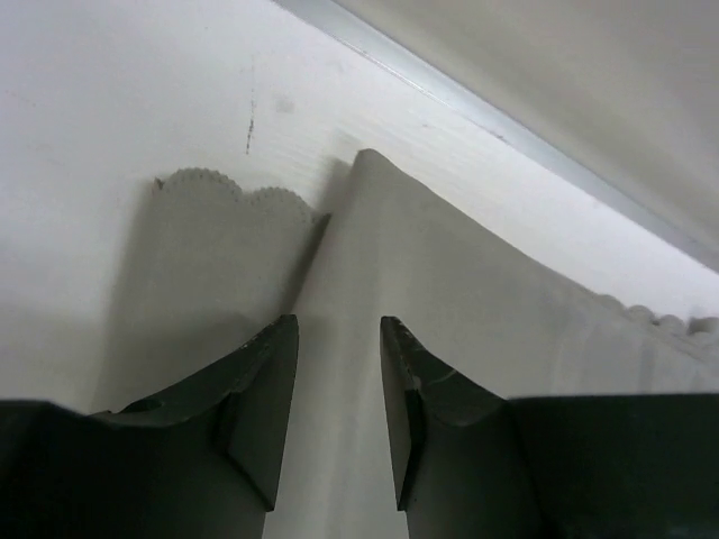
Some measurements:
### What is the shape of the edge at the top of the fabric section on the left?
The edge is scalloped, with rounded, wavy curves.

### Need depth of the point at pixel 473,293 from the camera. Use centimeters. Round it. Return JSON.
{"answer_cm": 20}

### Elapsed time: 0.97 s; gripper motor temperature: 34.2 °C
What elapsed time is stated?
0.97 s

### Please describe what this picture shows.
Two dark gripper fingers are positioned above a folded greyish cloth with partly scalloped edges, which lies on a white surface.

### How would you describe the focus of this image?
Soft and slightly blurred

